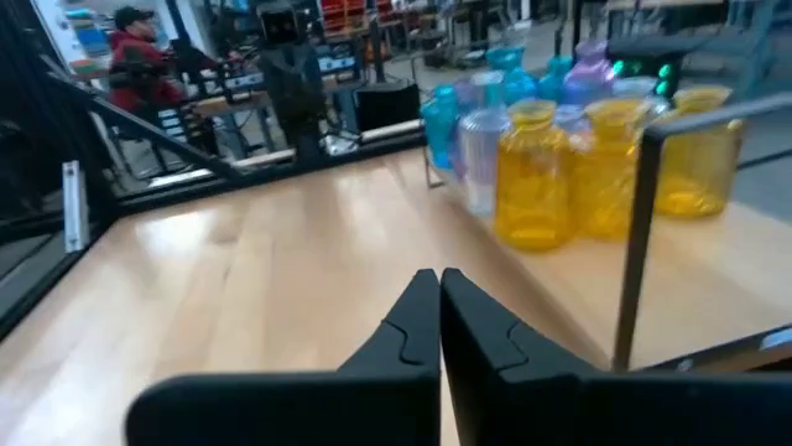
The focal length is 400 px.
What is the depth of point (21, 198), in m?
0.716
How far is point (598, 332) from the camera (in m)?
0.243
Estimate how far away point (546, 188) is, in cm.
31.2
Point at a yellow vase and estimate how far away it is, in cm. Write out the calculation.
Position in the image: (532, 222)
Opposite edges: (533, 100), (533, 249)
Apparent size = 249 - 100 = 149 px
True size: about 11.9 cm
Depth = focal length * true size / apparent size = 400 * 11.9 / 149 = 31.9 cm
